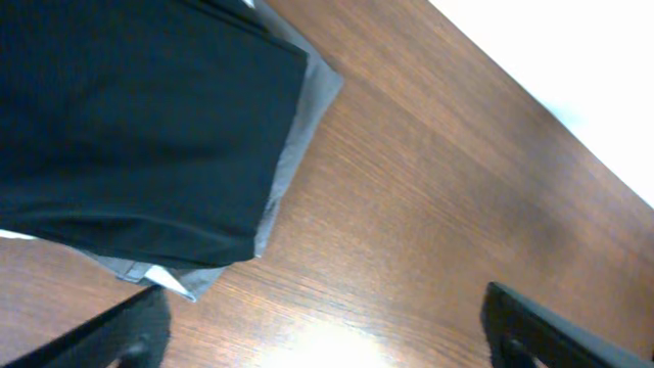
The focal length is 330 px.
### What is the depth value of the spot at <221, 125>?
I'd estimate 24.9 centimetres.

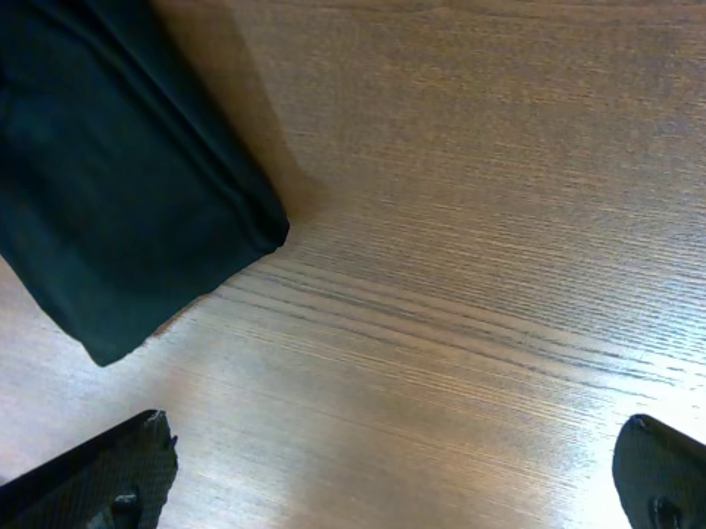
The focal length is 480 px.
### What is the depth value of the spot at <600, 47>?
I'd estimate 18.3 centimetres.

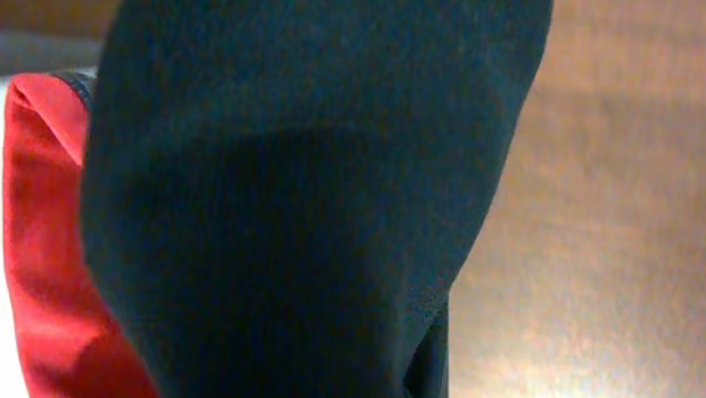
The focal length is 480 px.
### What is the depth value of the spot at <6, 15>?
I'd estimate 29.7 centimetres.

